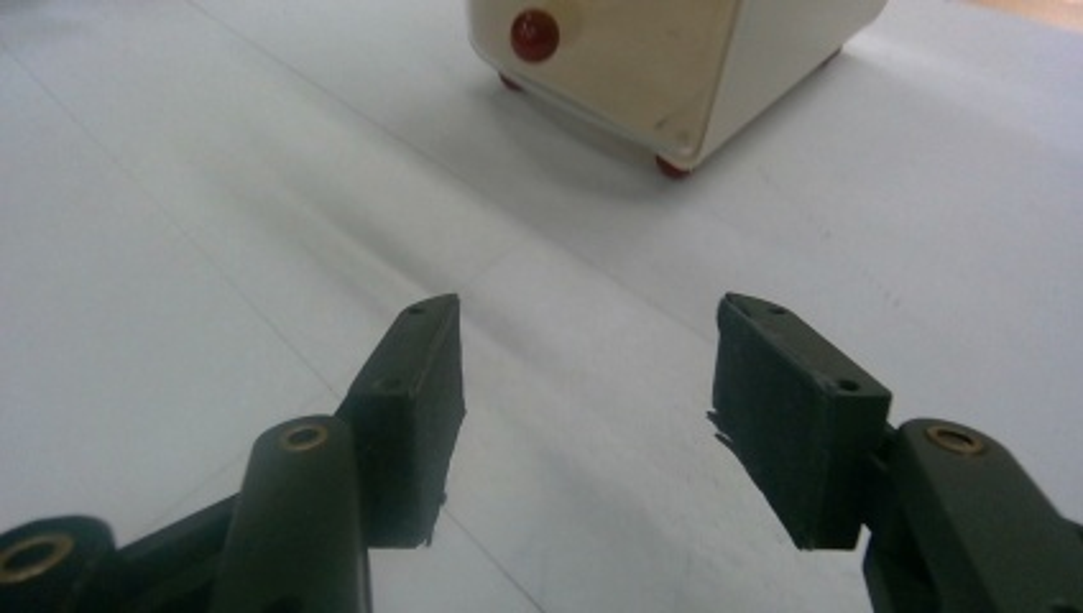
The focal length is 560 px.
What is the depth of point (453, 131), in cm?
24.7
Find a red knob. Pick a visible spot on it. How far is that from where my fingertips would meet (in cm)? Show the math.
Where the fingertips would meet: at (584, 338), depth: about 11.2 cm
Red knob: at (535, 31), depth: about 18.7 cm
Forward = object depth - fingertip depth = 18.7 - 11.2 = 7.5 cm
Right of the fingertips: about -1.1 cm
Down from the fingertips: about -9.9 cm
Total distance = sqrt(forward^2 + right^2 + down^2) = sqrt(7.5^2 + (-1.1)^2 + (-9.9)^2) = 12.5 cm
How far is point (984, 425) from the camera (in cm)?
16.1
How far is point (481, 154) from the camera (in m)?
0.237
